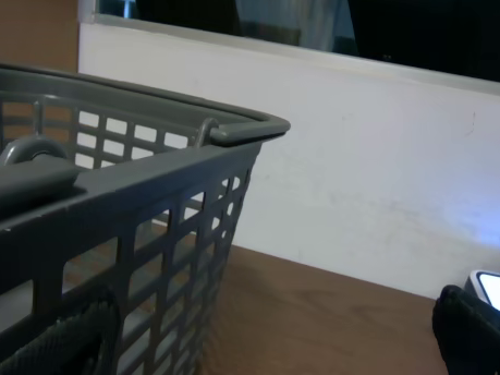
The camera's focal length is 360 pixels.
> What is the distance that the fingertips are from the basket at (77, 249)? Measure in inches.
2.1 inches
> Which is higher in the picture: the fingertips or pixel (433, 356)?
the fingertips
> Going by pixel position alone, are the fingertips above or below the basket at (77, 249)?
below
